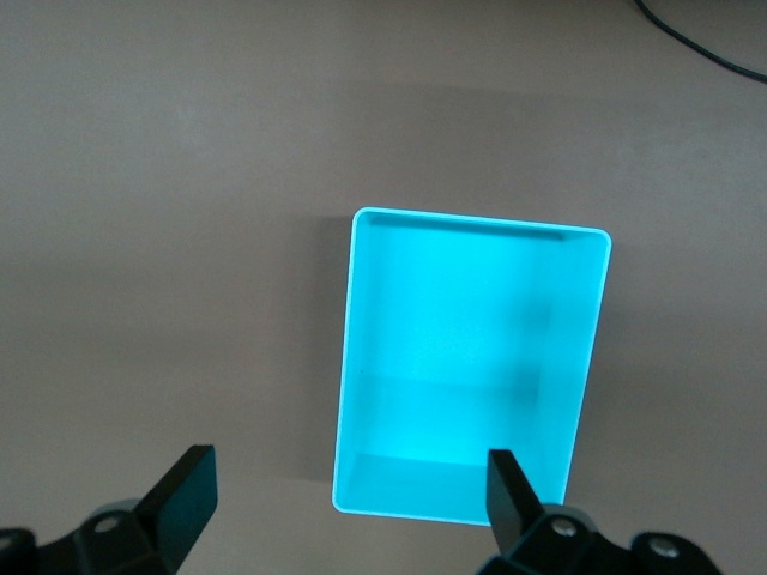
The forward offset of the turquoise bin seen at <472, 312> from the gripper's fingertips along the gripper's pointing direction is 14.8 in.
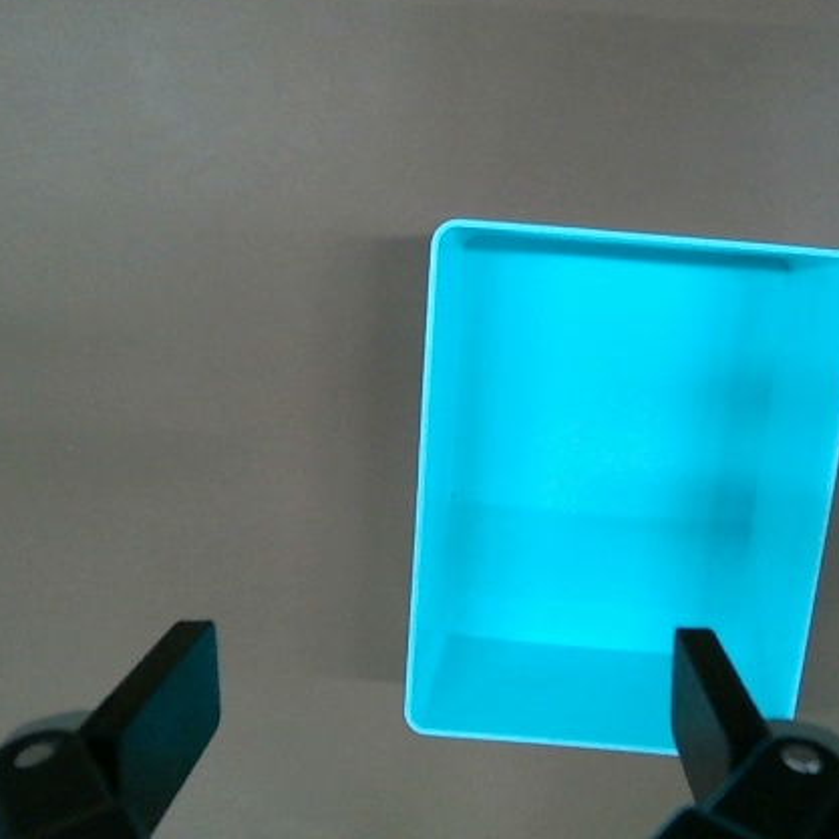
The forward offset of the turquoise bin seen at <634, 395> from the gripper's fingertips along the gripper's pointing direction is 14.7 in.
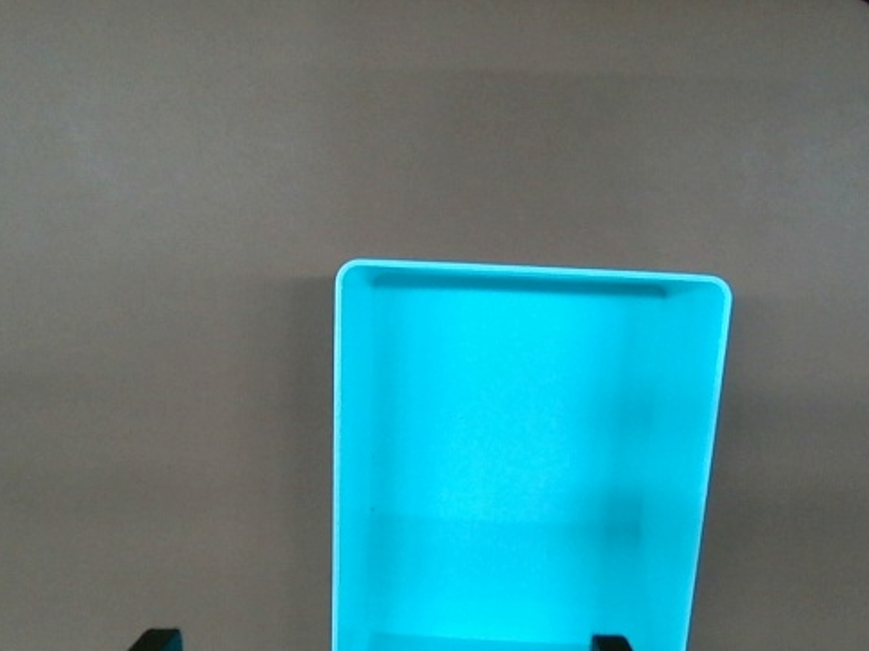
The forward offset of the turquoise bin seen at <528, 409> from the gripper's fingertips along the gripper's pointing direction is 14.6 in.
